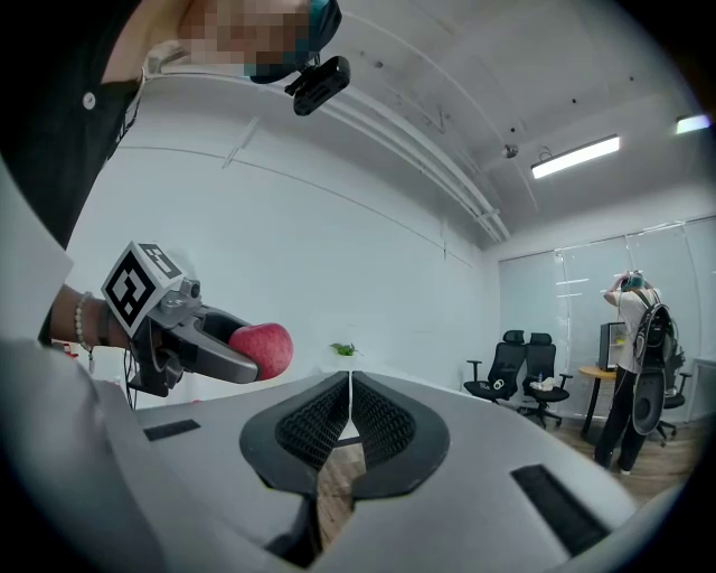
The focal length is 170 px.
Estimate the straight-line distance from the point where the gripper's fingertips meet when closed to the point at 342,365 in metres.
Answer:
1.218

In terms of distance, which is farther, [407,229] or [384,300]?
[407,229]

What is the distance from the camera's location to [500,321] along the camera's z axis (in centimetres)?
220.0

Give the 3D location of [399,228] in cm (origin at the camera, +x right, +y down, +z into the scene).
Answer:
(43.6, -59.5, 164.9)

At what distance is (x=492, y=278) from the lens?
2.425 meters

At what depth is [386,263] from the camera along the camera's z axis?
1513 mm

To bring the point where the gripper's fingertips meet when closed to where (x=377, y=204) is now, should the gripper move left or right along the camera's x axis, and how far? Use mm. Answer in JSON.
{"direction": "right", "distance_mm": 204}

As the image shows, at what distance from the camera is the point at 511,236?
7.225 ft

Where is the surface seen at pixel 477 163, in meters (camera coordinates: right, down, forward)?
(1.691, -1.738, 1.775)

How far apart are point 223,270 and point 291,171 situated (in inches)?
36.12

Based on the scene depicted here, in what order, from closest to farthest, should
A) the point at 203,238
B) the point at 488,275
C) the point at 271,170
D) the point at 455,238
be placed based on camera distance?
the point at 203,238, the point at 271,170, the point at 455,238, the point at 488,275

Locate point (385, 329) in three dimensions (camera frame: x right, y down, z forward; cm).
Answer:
(24.5, 37.1, 143.8)

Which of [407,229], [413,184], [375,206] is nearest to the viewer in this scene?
[375,206]

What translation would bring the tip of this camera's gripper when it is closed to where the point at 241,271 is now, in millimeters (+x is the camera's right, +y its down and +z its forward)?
(-727, -152, 839)

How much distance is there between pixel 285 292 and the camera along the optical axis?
3.527 ft

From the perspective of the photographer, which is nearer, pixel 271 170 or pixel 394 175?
pixel 271 170

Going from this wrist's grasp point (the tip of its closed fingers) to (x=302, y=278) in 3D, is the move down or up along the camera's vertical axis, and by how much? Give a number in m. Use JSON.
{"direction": "up", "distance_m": 0.115}

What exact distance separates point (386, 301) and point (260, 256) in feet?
3.468

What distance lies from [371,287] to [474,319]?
6.398 feet

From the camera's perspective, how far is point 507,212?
2.250 metres

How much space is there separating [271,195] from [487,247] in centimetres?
333.3

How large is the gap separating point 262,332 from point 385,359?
55.97 inches

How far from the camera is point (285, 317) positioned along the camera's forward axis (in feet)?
3.467

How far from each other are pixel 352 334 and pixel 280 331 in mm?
1153

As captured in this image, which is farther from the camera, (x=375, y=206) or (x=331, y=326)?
(x=375, y=206)

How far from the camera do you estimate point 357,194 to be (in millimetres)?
1441

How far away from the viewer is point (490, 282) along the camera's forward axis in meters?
2.456
